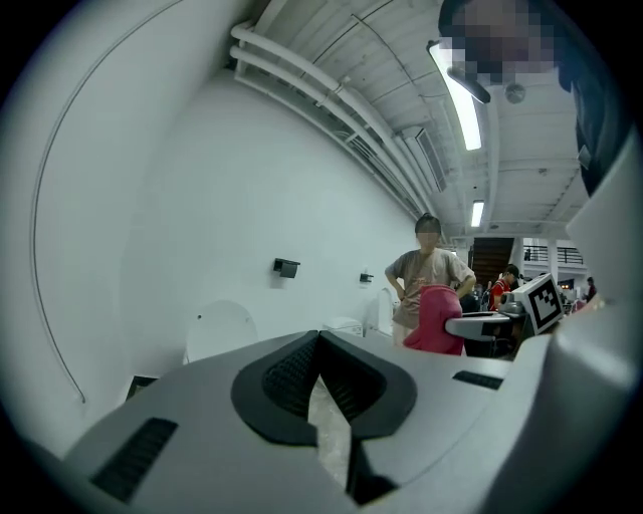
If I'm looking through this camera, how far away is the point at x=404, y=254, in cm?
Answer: 124.8 centimeters
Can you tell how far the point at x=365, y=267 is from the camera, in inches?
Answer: 73.6 inches
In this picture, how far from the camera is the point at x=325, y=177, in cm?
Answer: 140.6 centimeters
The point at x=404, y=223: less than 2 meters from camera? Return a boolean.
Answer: False
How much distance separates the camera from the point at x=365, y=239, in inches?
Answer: 72.9 inches
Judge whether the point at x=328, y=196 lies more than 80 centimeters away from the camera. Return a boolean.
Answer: True
